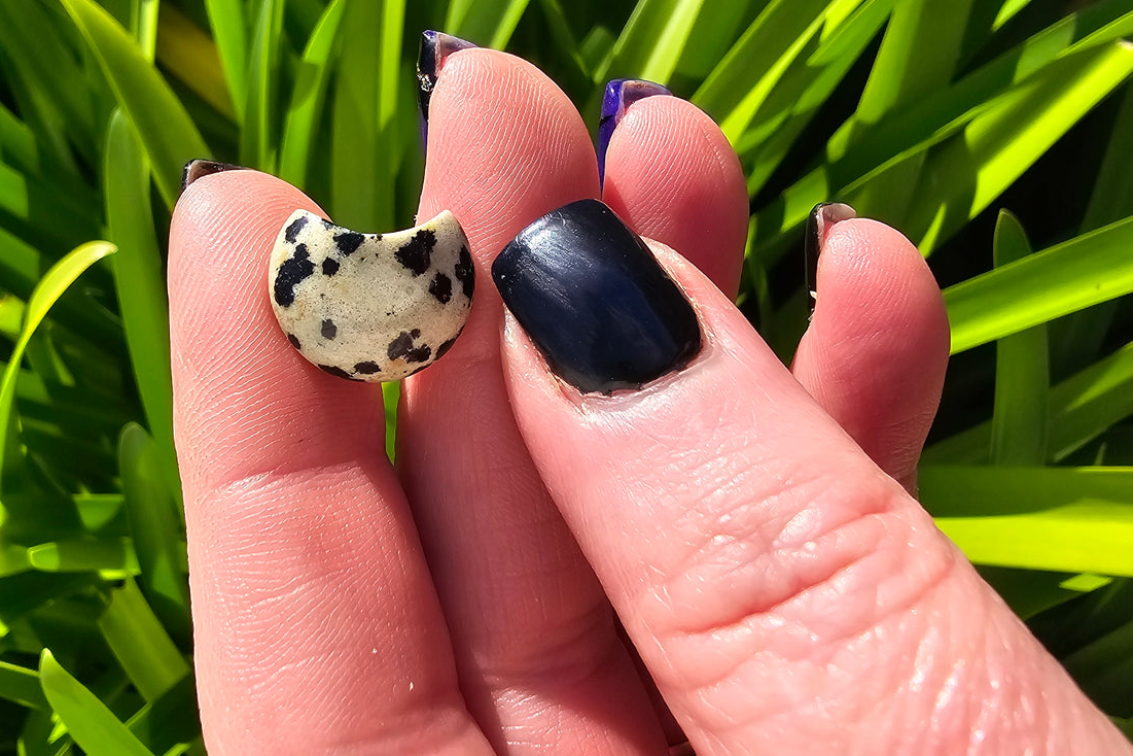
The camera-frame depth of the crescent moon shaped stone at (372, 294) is 7 cm.
